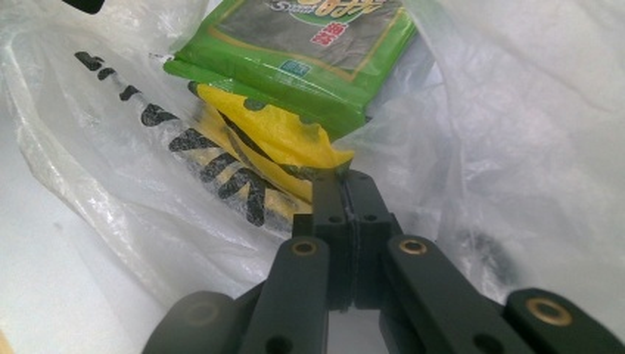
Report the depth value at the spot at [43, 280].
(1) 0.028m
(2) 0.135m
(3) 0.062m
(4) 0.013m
2
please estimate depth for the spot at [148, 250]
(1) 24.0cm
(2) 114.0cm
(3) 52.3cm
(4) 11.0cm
4
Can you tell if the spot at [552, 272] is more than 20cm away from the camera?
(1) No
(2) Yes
1
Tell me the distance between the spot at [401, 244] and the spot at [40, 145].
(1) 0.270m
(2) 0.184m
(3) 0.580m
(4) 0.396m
2
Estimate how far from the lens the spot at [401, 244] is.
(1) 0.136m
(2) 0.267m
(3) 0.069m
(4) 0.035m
3
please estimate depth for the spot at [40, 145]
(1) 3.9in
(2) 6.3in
2
